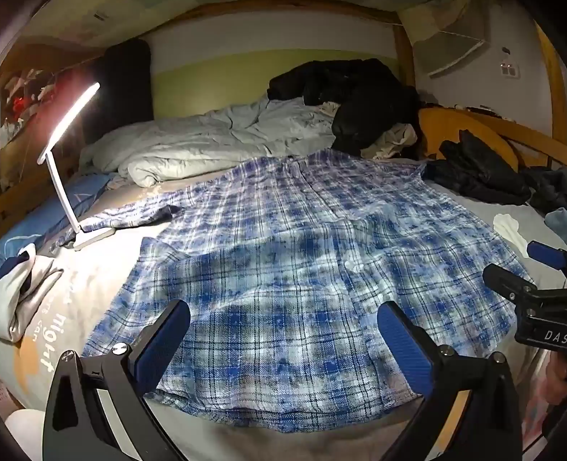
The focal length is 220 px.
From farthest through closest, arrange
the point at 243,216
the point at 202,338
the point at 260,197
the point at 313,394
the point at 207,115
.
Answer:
the point at 207,115, the point at 260,197, the point at 243,216, the point at 202,338, the point at 313,394

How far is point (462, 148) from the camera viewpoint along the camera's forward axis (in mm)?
433

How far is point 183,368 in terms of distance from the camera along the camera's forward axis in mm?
165

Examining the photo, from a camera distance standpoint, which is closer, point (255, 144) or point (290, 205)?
point (290, 205)

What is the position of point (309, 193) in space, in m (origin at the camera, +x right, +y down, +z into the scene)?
(0.057, -0.083, 0.486)

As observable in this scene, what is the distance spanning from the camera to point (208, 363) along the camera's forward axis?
0.569 ft

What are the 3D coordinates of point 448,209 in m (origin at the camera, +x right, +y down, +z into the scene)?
(0.326, -0.045, 0.348)

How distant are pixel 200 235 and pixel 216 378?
261 mm

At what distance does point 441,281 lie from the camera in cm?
22.7

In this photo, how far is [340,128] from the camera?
752 mm

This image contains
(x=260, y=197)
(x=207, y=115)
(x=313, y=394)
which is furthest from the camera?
(x=207, y=115)

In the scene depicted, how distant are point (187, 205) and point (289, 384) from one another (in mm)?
477

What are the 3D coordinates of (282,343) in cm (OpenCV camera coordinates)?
(-0.1, 10.8, 19.3)

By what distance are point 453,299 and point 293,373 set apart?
209 millimetres

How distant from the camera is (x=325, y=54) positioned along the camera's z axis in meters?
0.974

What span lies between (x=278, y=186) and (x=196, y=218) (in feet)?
0.716

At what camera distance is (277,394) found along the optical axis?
0.147 metres

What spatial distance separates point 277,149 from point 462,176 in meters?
0.667

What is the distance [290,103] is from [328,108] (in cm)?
20.8

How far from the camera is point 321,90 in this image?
88.2 cm

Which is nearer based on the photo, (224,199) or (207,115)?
(224,199)

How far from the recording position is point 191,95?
38.31 inches

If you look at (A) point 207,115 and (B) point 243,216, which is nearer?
(B) point 243,216
